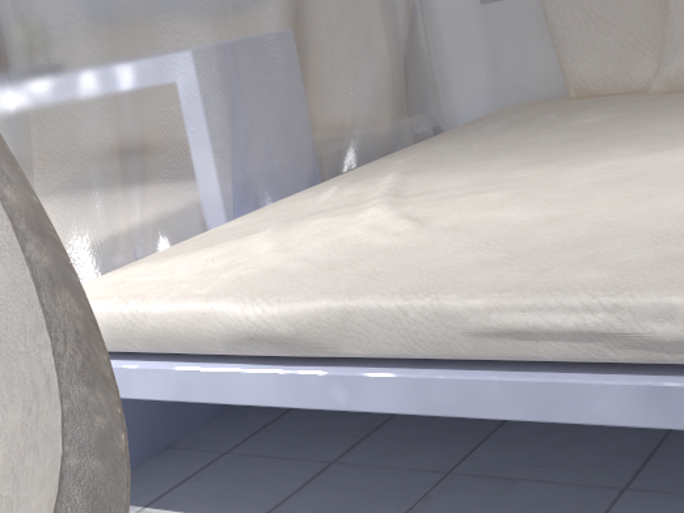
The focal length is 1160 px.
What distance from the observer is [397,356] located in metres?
1.55

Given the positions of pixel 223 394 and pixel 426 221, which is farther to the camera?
pixel 426 221

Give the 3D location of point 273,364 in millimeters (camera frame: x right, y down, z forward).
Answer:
(-100, 155, 1678)

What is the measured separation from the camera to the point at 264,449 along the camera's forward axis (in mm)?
2199

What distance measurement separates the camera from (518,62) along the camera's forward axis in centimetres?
350

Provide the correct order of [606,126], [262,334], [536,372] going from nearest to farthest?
1. [536,372]
2. [262,334]
3. [606,126]

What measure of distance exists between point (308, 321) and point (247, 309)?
0.34 ft

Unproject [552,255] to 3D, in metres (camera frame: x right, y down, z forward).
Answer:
(0.28, 0.00, 1.59)

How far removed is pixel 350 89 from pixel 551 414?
178 centimetres

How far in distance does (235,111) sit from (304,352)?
107 centimetres

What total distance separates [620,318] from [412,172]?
1161 mm

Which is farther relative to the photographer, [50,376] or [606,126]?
[606,126]

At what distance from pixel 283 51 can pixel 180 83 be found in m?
0.41

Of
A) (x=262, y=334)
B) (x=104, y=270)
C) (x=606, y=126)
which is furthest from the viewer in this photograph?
(x=606, y=126)

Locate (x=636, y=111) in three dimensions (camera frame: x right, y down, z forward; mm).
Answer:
(691, -344, 2808)

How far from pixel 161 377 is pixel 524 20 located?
2.07 metres

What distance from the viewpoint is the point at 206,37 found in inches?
97.7

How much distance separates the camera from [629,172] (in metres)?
2.07

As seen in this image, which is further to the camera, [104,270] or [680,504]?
[104,270]

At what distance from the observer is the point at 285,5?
110 inches

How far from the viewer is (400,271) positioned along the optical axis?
165cm

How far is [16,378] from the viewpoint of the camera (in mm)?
813

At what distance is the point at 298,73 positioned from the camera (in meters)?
2.83
